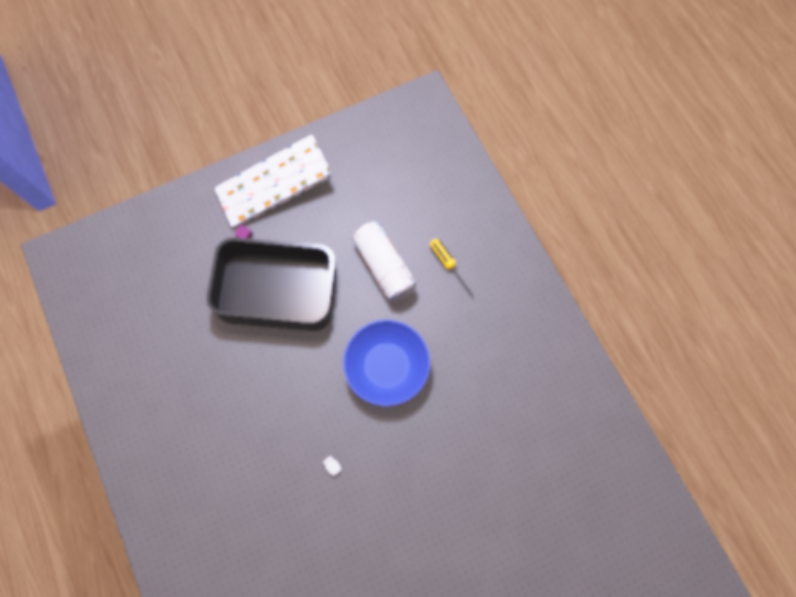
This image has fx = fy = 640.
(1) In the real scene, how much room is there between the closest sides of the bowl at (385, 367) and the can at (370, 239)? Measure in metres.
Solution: 0.04 m
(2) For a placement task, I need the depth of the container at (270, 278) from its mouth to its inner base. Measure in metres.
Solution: 0.05 m
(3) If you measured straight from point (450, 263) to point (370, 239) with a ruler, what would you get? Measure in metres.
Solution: 0.14 m
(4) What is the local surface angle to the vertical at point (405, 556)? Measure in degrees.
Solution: 90 degrees
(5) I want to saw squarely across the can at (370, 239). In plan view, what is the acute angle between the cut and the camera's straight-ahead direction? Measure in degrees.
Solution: 60 degrees
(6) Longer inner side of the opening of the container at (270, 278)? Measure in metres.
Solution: 0.19 m
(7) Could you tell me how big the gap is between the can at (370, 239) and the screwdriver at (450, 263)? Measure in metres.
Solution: 0.06 m
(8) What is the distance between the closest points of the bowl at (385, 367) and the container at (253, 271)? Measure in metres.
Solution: 0.05 m
